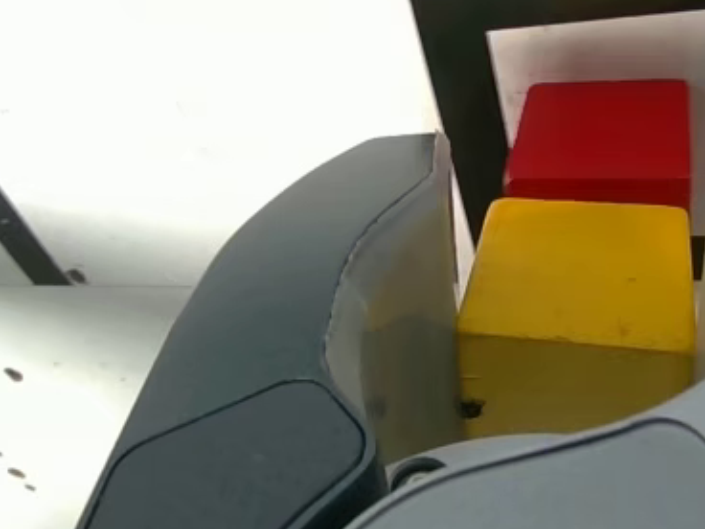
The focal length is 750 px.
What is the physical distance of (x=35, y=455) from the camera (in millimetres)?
446

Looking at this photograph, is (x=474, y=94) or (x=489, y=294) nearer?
(x=489, y=294)

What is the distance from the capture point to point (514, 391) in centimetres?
12.7

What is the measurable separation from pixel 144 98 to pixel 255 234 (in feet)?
0.491

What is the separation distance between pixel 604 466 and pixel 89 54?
0.208 m

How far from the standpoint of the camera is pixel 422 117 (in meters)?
0.205

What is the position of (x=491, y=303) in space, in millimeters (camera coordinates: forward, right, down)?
(128, 24, 7)

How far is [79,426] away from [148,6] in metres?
0.262

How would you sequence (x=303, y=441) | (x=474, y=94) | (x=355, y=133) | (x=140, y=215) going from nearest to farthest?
(x=303, y=441) < (x=474, y=94) < (x=355, y=133) < (x=140, y=215)

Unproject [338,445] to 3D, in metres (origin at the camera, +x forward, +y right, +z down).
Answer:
(0.071, -0.001, 0.016)

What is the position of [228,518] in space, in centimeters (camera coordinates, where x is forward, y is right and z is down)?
(6.7, -1.0, 2.2)

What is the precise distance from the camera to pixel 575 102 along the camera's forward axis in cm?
17.6

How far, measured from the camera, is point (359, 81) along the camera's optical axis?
203 millimetres

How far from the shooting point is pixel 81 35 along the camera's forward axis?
0.728 feet

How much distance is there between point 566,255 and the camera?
13.2 cm

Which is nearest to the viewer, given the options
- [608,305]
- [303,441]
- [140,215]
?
[303,441]

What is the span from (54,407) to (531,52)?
1.032 ft

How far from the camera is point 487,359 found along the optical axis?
4.95 inches

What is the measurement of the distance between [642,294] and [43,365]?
316 millimetres

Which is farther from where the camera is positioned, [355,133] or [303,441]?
[355,133]

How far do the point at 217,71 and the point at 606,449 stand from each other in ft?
0.592

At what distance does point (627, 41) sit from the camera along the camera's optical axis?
171mm

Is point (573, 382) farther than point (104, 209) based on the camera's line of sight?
No
